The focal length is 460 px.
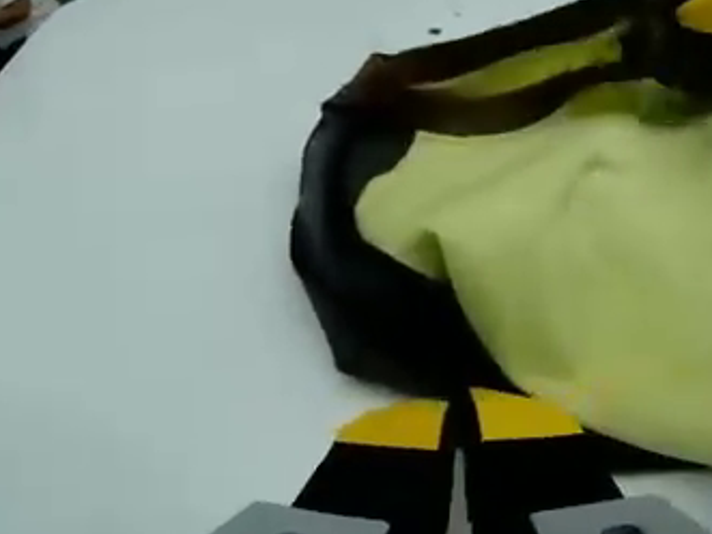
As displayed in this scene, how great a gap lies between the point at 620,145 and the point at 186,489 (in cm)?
19.7

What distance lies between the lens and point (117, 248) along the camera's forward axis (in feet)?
0.617

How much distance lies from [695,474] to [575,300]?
64mm

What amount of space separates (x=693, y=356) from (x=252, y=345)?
0.439ft

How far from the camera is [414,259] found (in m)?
0.129

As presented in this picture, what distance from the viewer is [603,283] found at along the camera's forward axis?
11.8cm

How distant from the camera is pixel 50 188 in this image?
0.751 feet

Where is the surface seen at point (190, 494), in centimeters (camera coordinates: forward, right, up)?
(12.0, -5.2, -6.9)

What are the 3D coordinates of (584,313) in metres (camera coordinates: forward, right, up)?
(0.115, 0.062, -0.015)

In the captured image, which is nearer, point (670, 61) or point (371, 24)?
point (670, 61)

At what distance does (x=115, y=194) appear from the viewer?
213 mm

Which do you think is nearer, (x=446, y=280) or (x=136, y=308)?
(x=446, y=280)

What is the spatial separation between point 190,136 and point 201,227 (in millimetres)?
75

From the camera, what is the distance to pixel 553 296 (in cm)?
11.7

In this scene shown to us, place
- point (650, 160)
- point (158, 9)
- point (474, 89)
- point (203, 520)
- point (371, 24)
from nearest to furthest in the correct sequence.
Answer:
point (203, 520) < point (650, 160) < point (474, 89) < point (371, 24) < point (158, 9)

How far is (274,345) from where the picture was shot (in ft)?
0.486

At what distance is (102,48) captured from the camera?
37.4 cm

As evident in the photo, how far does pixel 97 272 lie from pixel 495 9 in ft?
1.029

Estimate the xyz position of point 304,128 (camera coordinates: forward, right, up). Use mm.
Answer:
(222, -27, 68)

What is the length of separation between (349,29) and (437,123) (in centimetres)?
16.2

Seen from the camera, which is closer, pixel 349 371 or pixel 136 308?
pixel 349 371

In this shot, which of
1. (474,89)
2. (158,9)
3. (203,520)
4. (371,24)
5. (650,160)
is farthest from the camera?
(158,9)

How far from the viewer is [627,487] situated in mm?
94
